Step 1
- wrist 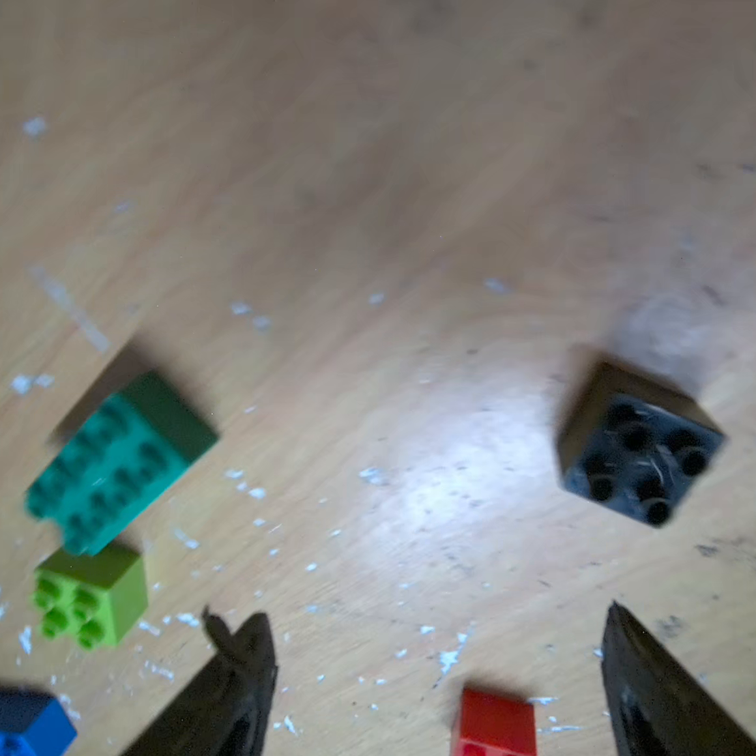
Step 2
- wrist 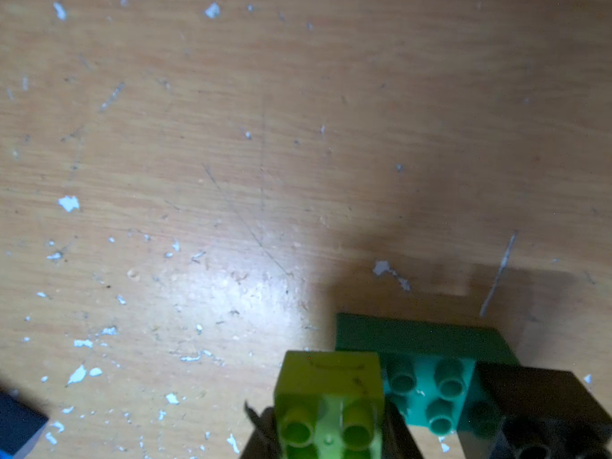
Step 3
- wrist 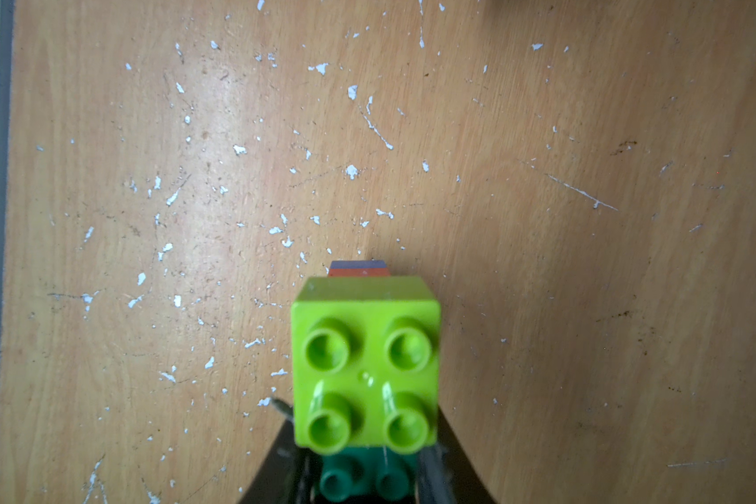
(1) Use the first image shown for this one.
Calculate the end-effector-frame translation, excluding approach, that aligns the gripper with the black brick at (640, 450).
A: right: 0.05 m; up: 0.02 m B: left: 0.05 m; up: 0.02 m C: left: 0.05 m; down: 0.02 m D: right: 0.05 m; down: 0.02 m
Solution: A
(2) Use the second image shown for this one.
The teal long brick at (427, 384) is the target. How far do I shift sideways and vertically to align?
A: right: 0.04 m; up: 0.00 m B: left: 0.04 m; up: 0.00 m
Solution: A
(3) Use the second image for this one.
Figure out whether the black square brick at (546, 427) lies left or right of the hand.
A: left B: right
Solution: B
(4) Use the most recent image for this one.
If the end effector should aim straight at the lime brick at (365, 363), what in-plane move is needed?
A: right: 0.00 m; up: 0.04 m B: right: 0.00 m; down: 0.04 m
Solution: A
